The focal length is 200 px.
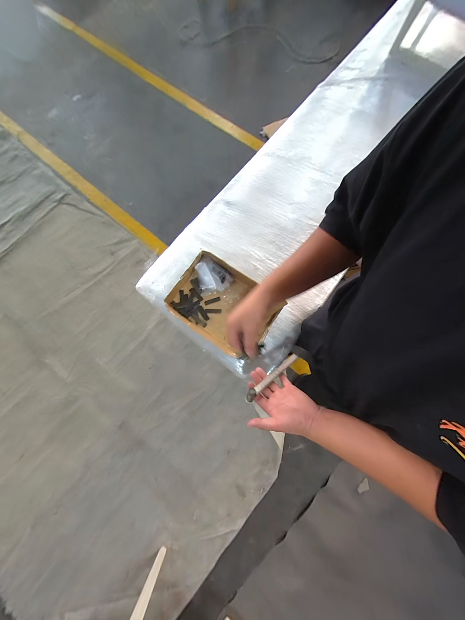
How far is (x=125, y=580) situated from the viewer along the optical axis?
114.9 cm

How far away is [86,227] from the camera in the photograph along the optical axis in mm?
1713

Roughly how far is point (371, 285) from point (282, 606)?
1933 mm

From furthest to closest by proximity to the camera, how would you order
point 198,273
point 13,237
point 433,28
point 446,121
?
1. point 13,237
2. point 433,28
3. point 198,273
4. point 446,121

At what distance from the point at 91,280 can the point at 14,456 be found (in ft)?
4.04

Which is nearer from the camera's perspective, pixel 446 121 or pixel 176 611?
pixel 446 121

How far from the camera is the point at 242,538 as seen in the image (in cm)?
117.9

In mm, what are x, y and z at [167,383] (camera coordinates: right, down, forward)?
(-426, 489, 1337)

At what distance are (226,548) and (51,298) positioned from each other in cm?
203.7

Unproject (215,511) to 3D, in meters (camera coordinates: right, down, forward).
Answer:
(-0.100, 1.206, 1.213)

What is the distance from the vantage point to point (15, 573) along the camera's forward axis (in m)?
1.12

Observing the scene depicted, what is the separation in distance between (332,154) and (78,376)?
1919mm

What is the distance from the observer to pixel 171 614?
1.09 meters

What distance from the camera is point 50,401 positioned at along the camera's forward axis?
4.515ft

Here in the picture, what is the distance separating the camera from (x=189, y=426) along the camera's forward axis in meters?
1.32

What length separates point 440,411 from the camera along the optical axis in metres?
0.20

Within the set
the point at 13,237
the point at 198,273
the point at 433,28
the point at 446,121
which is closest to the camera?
the point at 446,121

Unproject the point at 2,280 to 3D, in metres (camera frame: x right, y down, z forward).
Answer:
(-1.796, -0.231, 1.581)

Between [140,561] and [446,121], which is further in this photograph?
[140,561]

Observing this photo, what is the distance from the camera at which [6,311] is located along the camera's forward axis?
5.137 feet

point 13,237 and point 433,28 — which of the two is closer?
point 433,28

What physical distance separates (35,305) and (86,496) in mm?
1390

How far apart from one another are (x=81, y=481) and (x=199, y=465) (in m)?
0.74
